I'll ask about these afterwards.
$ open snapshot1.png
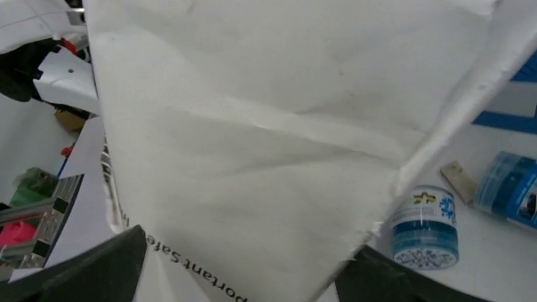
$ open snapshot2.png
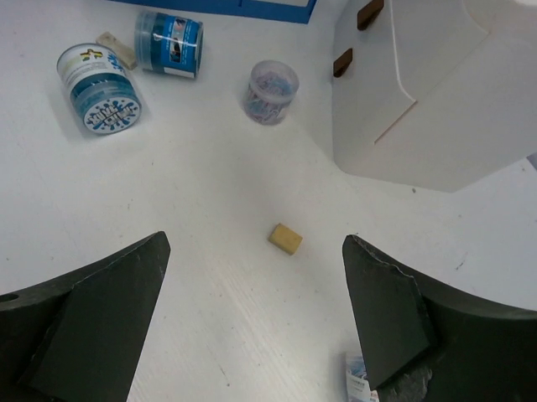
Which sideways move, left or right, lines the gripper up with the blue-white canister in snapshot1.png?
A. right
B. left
A

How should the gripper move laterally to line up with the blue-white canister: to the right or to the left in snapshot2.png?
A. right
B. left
B

